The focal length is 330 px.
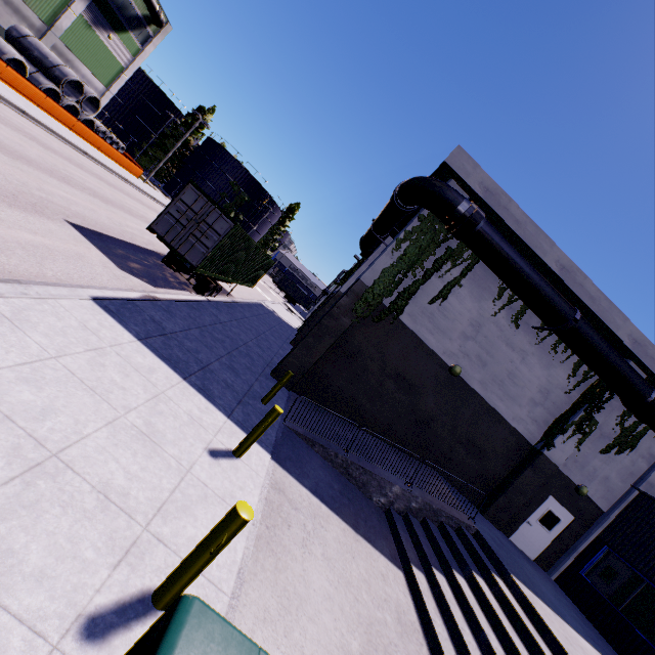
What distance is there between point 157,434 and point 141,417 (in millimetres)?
369

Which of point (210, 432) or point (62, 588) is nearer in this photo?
point (62, 588)

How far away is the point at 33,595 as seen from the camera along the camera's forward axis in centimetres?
249

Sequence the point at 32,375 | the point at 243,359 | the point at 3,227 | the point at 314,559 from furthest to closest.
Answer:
the point at 243,359, the point at 3,227, the point at 314,559, the point at 32,375

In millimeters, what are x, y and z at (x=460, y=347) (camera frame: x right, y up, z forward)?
(5283, -796, 13055)

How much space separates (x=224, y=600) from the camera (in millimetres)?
3625

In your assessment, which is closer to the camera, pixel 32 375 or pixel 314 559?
pixel 32 375

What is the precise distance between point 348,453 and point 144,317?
6.69 metres

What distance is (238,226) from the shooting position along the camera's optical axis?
12438 millimetres

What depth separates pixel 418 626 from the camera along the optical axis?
616 centimetres

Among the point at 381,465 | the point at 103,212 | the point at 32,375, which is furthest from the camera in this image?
the point at 103,212

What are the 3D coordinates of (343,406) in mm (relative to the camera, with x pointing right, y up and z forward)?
(631, -3156, 13031)

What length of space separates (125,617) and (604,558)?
56.4ft

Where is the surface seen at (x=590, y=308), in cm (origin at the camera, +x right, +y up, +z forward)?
(974, 70, 1216)

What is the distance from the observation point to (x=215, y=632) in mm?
2137

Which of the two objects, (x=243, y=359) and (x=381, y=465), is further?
(x=243, y=359)

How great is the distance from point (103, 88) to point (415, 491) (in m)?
48.7

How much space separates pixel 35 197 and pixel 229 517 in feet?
38.9

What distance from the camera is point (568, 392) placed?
43.7 ft

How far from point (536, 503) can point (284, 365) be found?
11.7m

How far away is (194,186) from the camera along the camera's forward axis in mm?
11805

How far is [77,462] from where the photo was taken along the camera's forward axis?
3.64 m

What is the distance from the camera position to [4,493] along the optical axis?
2881 mm
